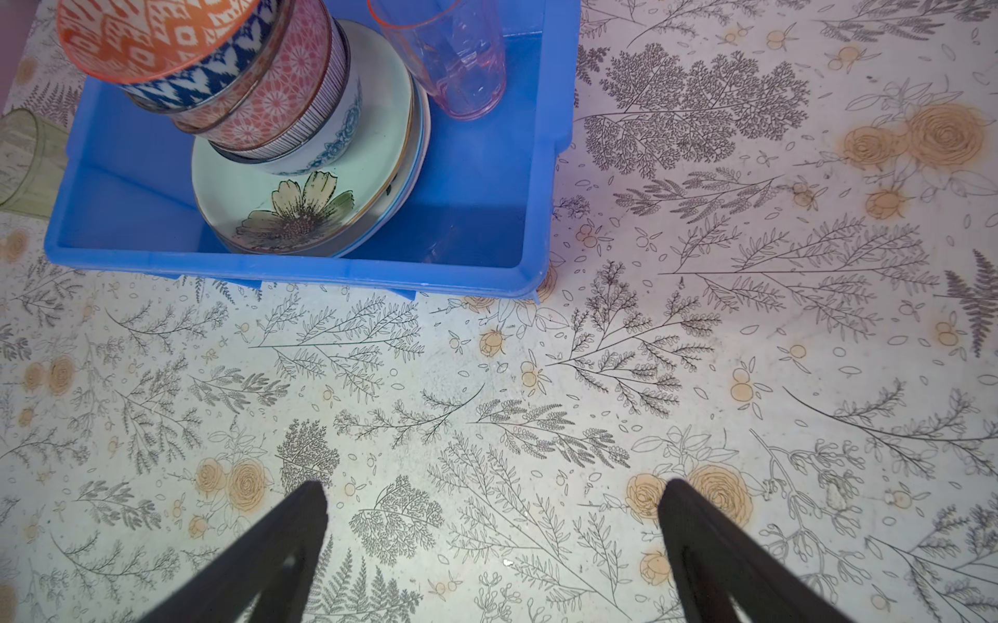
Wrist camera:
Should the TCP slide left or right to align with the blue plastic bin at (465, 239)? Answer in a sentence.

The blue plastic bin at (465, 239) is positioned to the gripper's left.

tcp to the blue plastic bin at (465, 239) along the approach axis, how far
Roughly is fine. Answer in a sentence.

Measured along the approach axis, the fingertips are short of the blue plastic bin at (465, 239) by 8 inches.

